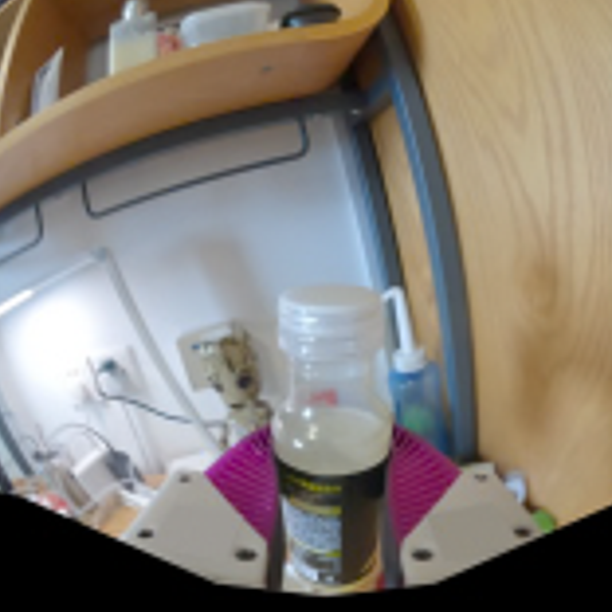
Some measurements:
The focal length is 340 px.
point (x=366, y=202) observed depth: 48cm
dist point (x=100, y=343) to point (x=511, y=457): 62cm
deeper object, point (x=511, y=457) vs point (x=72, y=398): Point (x=72, y=398)
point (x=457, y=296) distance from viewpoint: 34cm
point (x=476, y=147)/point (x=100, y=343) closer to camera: Point (x=476, y=147)
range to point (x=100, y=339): 50cm
